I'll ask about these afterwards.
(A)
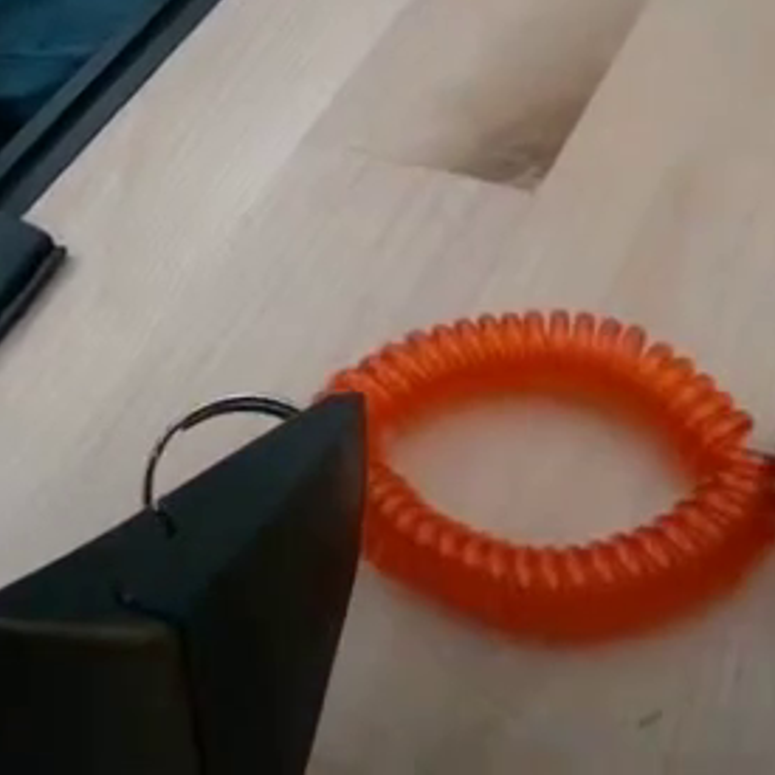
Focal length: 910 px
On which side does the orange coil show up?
right
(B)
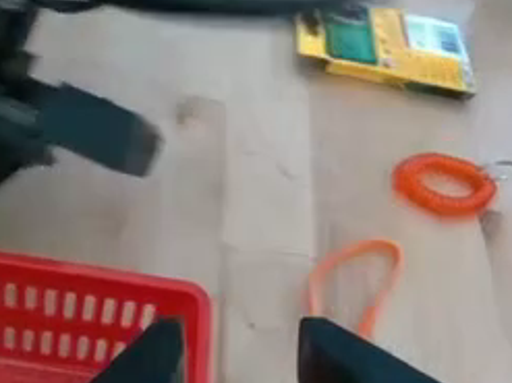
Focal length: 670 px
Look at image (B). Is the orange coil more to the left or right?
right
